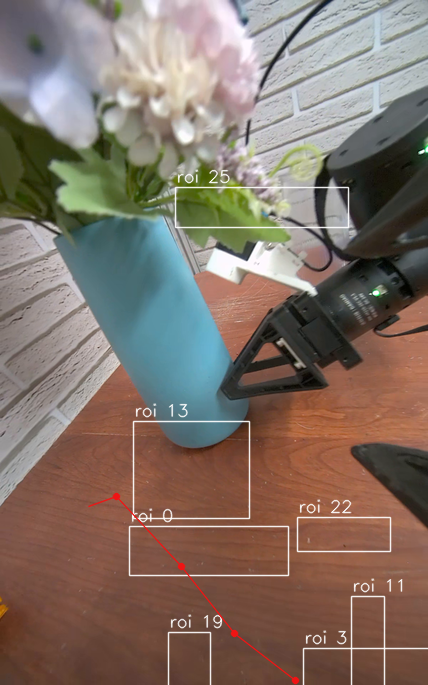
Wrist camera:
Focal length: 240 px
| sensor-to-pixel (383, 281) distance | 7.1 inches. |
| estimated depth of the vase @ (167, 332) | 7.4 inches. |
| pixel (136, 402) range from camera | 13.7 inches. |
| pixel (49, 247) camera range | 15.5 inches. |
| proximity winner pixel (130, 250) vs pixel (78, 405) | Pixel (130, 250). |
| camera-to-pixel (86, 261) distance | 6.2 inches. |
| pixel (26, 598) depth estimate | 7.6 inches. |
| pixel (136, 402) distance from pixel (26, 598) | 7.8 inches. |
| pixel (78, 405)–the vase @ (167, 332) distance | 11.8 inches. |
